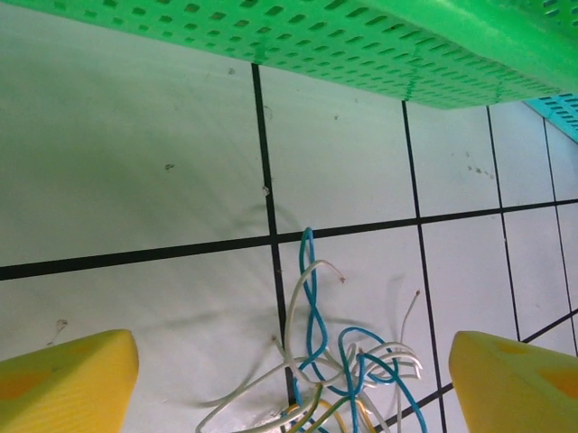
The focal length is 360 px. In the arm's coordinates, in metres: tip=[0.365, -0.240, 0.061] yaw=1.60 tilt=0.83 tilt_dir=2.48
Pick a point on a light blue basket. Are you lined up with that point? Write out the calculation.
Light blue basket: at (558, 108)
Where the gripper would land if lowered vertically: (214, 324)
Offset right in the image ≈ 0.279 m
Offset up in the image ≈ 0.152 m
Image right, in the arm's axes = (cos(yaw), sin(yaw)) = (cos(1.60), sin(1.60)) = (-0.029, 1.000)
Image up, in the arm's axes = (-sin(yaw), cos(yaw)) = (-1.000, -0.029)
Move = offset right × image right + offset up × image up = 0.279 × (-0.029, 1.000) + 0.152 × (-1.000, -0.029) = (-0.160, 0.275) m
Goal = tip + move = (0.365, -0.240) + (-0.160, 0.275) = (0.205, 0.035) m
Distance to move = √((-0.160)² + 0.275²) = 0.318 m
Lined up (within 0.02 m)? 0.318 ≥ 0.02, so no
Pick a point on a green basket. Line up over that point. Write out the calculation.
Green basket: at (438, 53)
Where the gripper would land if lowered vertically: (214, 324)
Offset right in the image ≈ 0.046 m
Offset up in the image ≈ 0.093 m
Image right, in the arm's axes = (cos(yaw), sin(yaw)) = (cos(1.60), sin(1.60)) = (-0.029, 1.000)
Image up, in the arm's axes = (-sin(yaw), cos(yaw)) = (-1.000, -0.029)
Move = offset right × image right + offset up × image up = 0.046 × (-0.029, 1.000) + 0.093 × (-1.000, -0.029) = (-0.094, 0.043) m
Goal = tip + move = (0.365, -0.240) + (-0.094, 0.043) = (0.271, -0.197) m
Distance to move = √((-0.094)² + 0.043²) = 0.103 m
Already lined up (within 0.02 m)? 0.103 ≥ 0.02, so no
